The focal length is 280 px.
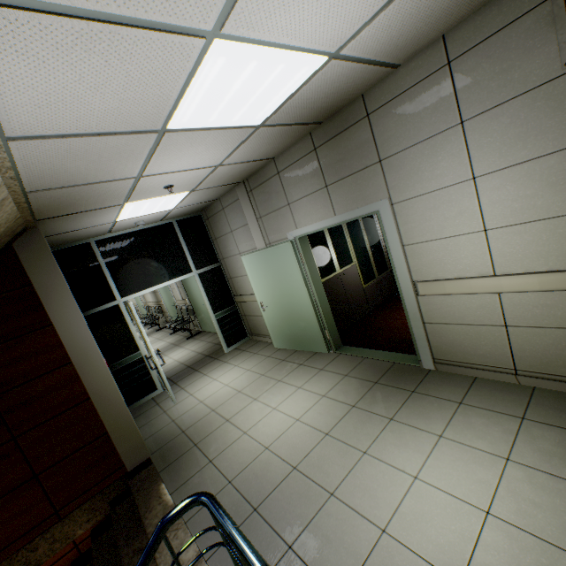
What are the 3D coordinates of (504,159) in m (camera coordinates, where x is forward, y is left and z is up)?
(2.34, -1.83, 1.02)

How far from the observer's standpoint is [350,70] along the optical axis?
93.0 inches

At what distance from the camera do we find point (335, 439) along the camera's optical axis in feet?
9.84

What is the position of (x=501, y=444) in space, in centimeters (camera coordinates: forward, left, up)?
(233, -181, -133)

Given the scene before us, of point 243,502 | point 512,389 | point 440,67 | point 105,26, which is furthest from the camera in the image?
point 512,389

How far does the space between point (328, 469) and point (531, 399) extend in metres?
2.01

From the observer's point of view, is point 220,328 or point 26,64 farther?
point 220,328

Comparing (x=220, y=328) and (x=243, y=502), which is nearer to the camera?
(x=243, y=502)

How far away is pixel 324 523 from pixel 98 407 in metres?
2.93

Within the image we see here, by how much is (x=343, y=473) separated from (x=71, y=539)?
331 cm

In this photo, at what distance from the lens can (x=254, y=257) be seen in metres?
5.32

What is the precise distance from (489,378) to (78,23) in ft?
13.7

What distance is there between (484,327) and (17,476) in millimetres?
5224

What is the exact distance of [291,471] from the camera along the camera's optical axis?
2.79 m

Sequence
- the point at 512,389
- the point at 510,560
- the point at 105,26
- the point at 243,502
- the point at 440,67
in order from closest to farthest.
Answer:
the point at 105,26
the point at 510,560
the point at 440,67
the point at 243,502
the point at 512,389

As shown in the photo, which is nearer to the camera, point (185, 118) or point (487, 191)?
point (185, 118)

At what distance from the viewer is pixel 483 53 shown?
2207 mm

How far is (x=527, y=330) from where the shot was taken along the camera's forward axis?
267cm

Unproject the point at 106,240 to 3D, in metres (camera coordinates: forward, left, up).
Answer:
(5.42, 3.38, 0.82)

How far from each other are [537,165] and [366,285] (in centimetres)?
381

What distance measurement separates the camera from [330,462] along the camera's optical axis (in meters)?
2.74

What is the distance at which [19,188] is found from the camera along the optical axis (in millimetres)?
2191

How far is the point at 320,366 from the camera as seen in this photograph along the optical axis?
15.0ft
